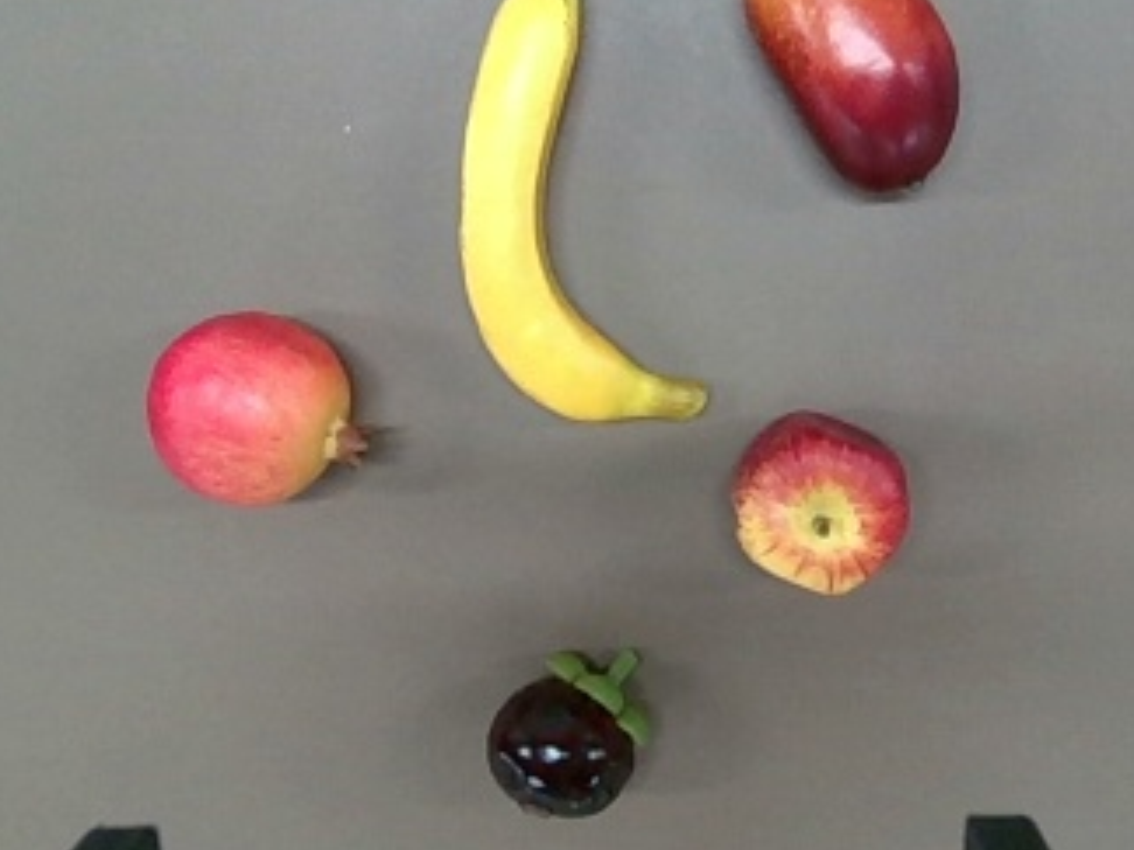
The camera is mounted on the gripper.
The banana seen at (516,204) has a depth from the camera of 0.534 m.
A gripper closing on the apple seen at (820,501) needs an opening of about 0.069 m.
